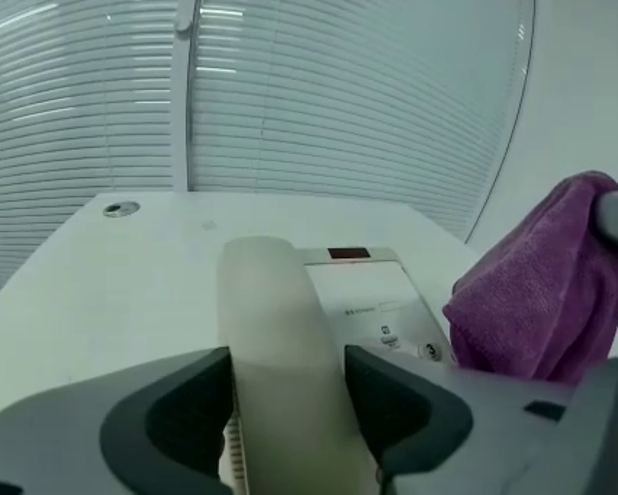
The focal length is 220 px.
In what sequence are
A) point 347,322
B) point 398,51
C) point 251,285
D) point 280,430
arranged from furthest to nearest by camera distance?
1. point 398,51
2. point 347,322
3. point 251,285
4. point 280,430

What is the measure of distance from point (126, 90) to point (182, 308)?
0.439m

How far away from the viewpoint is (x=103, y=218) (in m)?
0.308

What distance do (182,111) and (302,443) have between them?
49.6 cm

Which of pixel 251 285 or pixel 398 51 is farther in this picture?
pixel 398 51

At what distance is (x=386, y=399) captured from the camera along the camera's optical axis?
0.064m

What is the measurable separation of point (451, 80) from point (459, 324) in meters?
0.710

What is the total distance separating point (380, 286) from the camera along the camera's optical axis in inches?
7.12

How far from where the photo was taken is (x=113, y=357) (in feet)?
0.437

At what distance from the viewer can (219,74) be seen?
34.2cm

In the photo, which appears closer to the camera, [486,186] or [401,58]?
[401,58]

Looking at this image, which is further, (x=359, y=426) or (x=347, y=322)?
(x=347, y=322)

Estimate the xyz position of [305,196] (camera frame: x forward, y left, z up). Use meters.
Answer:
(0.550, 0.009, 0.130)

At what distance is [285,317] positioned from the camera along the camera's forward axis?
9.8 centimetres

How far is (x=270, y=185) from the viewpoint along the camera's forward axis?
507mm

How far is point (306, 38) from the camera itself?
34.7cm

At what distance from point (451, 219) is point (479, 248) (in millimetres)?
225

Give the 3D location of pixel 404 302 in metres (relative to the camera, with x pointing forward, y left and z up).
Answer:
(0.176, -0.080, -0.047)

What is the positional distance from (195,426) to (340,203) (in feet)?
1.766

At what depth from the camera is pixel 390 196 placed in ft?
2.084

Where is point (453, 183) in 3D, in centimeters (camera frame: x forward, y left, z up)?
(68.7, -51.2, 22.2)

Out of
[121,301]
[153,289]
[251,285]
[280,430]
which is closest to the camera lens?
[280,430]

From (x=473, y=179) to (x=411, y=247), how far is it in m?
0.570
